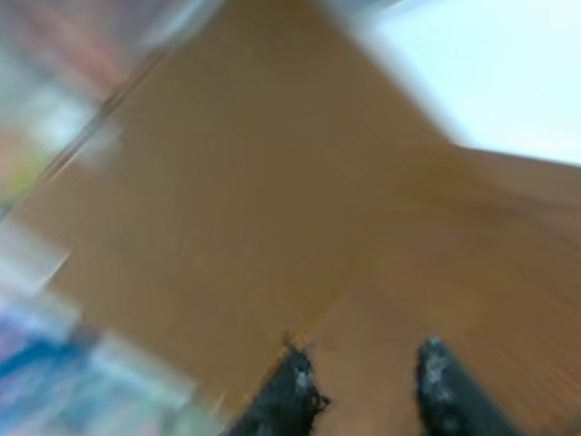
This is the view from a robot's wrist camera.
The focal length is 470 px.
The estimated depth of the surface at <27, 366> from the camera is 997 millimeters.
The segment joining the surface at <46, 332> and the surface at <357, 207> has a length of 673 millimeters.
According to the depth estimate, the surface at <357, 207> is 1009 millimeters from the camera.
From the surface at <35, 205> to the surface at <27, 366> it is 329 millimeters.
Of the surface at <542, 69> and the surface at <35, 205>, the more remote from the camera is the surface at <35, 205>.
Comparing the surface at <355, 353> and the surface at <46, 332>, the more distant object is the surface at <46, 332>.
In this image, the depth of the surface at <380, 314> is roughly 873 millimeters.
